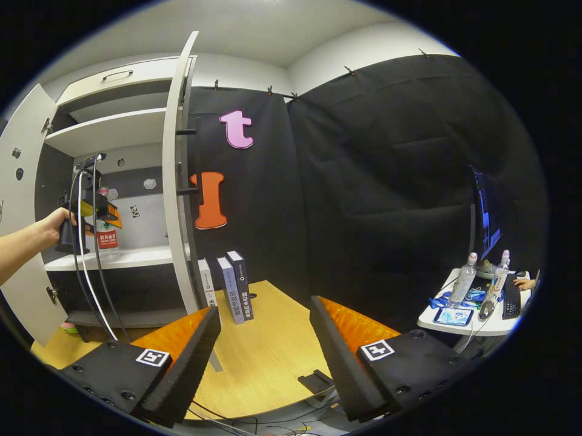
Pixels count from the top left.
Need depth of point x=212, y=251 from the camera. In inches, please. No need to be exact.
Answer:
34in
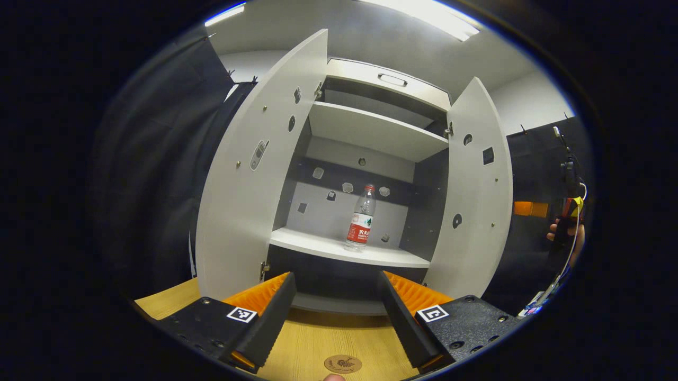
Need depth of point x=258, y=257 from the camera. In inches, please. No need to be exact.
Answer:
12in
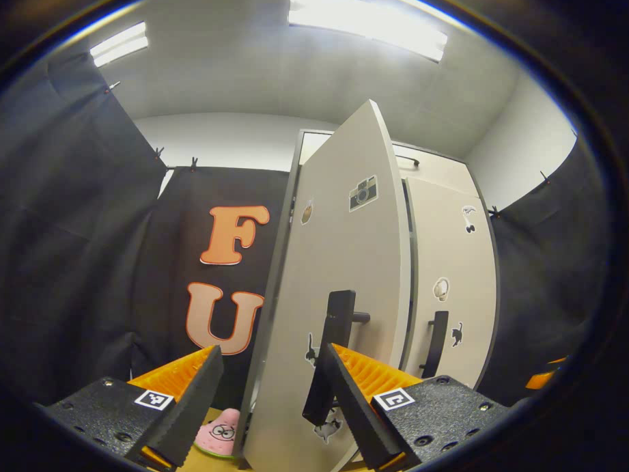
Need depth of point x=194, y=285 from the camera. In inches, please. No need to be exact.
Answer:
30in
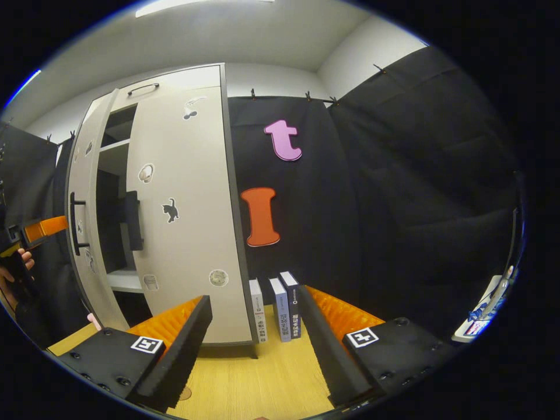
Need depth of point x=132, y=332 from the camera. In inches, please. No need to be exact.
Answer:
2in
